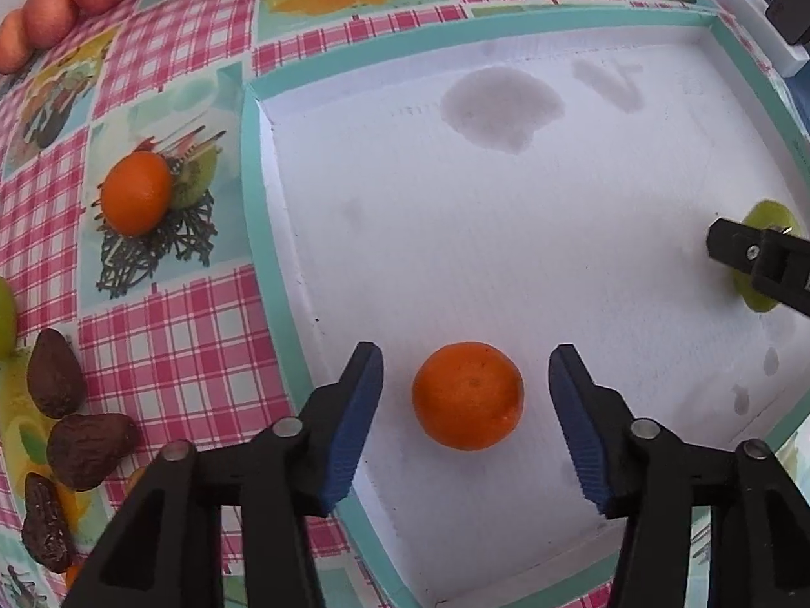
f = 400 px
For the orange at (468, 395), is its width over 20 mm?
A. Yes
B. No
A. Yes
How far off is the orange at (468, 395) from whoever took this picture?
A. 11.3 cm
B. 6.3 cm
A. 11.3 cm
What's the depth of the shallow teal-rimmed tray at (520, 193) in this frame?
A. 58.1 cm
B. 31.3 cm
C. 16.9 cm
C. 16.9 cm
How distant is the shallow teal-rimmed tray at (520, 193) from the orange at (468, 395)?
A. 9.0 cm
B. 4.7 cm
A. 9.0 cm
